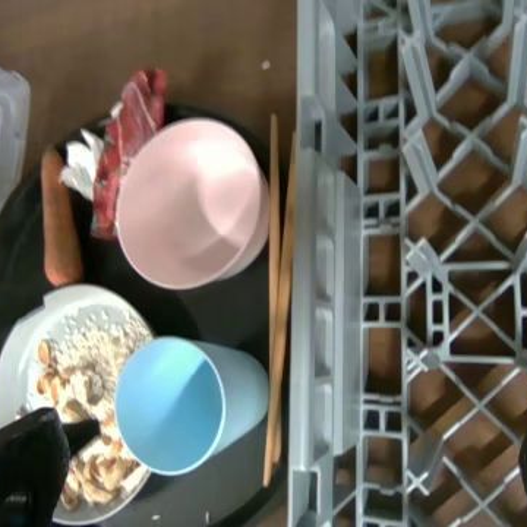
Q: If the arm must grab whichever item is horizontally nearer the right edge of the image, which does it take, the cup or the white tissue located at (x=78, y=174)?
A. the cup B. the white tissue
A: A
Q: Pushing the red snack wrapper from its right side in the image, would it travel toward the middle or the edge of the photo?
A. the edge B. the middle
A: A
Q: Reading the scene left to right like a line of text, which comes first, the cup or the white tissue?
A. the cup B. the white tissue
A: B
